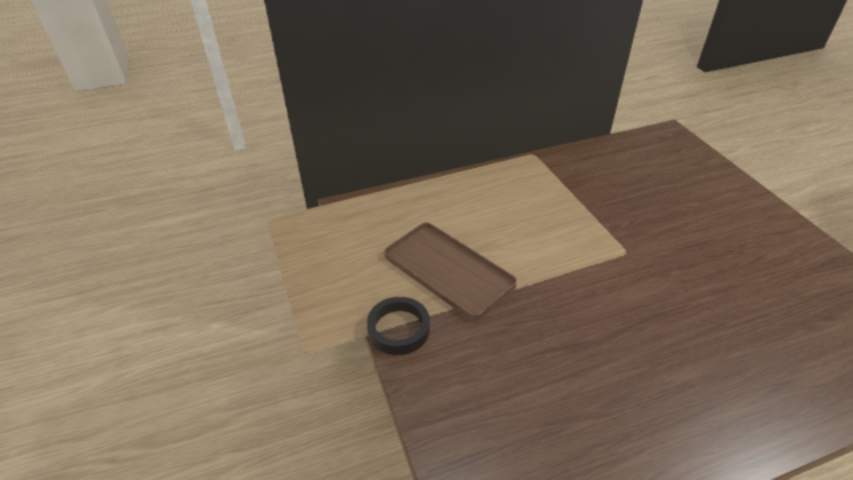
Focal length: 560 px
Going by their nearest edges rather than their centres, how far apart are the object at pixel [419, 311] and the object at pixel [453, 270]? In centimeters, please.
4.4
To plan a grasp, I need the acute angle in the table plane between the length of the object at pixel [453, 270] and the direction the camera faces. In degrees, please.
45
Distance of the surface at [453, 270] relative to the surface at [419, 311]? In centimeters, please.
12.7
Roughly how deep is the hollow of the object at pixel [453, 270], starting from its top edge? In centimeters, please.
1.2
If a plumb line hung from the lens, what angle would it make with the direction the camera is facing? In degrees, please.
47
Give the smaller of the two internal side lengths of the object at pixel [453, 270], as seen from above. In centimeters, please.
11.2
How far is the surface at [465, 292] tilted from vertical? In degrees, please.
90
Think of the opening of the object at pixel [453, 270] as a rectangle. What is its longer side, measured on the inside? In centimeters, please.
22.0
